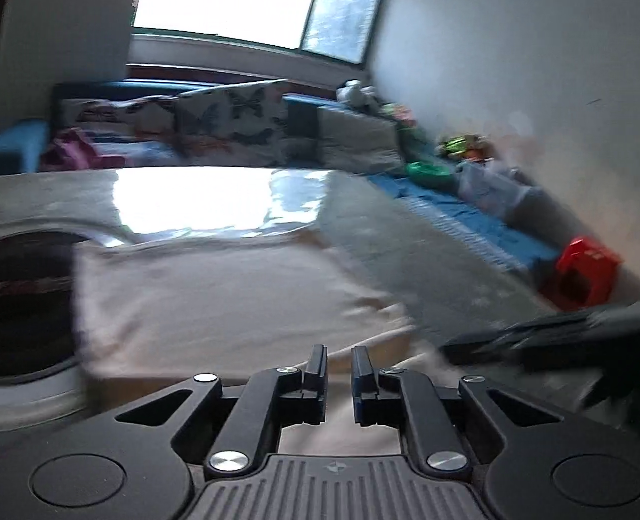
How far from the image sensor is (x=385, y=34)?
2872 millimetres

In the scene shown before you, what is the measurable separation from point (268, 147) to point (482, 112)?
145.4 centimetres

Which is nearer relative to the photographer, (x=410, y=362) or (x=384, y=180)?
(x=410, y=362)

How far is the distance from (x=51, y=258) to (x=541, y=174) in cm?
235.5

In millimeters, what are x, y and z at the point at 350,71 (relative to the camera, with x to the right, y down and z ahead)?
(249, -1658, 2998)

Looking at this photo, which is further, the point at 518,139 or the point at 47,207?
the point at 518,139

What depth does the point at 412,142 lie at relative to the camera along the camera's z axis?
2552 millimetres

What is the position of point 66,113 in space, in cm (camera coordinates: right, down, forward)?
(-122.8, -70.0, 140.1)

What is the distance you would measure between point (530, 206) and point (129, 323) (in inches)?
86.55

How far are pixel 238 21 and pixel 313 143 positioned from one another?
1.28 meters

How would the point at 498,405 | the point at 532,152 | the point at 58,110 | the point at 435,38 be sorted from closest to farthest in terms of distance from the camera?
the point at 498,405
the point at 58,110
the point at 532,152
the point at 435,38

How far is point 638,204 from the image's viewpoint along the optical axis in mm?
1445

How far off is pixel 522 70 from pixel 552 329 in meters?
2.44

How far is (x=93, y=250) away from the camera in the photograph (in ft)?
1.08

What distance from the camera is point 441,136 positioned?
254.6 centimetres

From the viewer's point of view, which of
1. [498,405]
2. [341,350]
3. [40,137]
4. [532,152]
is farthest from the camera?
[532,152]

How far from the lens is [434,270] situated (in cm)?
47.4

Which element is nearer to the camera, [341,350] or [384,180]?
[341,350]

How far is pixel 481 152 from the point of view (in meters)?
2.25

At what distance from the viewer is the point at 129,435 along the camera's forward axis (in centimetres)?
6.2

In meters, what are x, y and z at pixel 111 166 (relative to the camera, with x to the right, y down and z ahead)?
(-0.841, -0.374, 1.310)

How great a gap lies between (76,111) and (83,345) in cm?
174.8

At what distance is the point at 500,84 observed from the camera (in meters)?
2.08
